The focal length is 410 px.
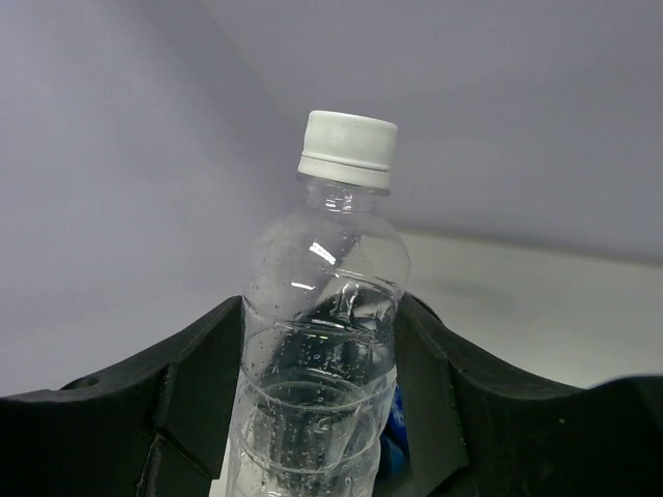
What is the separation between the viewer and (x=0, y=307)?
1.638 feet

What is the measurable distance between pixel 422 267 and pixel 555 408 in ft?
2.270

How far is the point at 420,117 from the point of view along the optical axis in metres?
0.566

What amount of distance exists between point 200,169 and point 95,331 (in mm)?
280

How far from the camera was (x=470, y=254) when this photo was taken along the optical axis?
0.684 m

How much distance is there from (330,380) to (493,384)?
7.1 cm

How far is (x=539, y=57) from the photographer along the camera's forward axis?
1.325 feet

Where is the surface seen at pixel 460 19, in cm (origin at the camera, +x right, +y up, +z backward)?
(13.1, 24.0, -41.9)

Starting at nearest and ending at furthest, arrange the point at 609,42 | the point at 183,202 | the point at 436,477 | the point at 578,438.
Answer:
the point at 578,438
the point at 436,477
the point at 609,42
the point at 183,202

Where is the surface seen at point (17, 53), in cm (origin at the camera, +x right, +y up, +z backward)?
(-36.3, 22.8, -46.5)

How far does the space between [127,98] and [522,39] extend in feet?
1.595

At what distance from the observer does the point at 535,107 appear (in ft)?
1.479

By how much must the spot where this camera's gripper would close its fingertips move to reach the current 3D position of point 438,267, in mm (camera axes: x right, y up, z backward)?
(185, -8, -553)

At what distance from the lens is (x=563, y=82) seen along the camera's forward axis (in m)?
0.410

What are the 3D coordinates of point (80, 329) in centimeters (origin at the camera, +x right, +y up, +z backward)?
(-35.1, -10.8, -56.2)

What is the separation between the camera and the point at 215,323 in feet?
0.370

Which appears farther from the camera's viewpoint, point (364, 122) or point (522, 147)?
point (522, 147)

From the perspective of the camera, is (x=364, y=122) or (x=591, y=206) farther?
(x=591, y=206)

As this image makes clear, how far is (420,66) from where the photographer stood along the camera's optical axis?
1.630 ft

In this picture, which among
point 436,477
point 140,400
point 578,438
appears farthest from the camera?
point 436,477

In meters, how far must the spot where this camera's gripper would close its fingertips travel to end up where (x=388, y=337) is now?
0.028

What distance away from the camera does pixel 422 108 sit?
1.805ft

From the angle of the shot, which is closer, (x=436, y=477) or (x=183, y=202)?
(x=436, y=477)

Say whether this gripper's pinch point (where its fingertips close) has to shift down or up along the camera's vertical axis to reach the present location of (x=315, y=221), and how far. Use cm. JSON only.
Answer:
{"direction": "up", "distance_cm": 2.9}

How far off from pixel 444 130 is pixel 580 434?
0.564m

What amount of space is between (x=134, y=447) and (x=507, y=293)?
24.03 inches

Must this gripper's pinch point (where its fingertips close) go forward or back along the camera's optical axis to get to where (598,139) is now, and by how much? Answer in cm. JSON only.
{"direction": "forward", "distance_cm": 28.7}
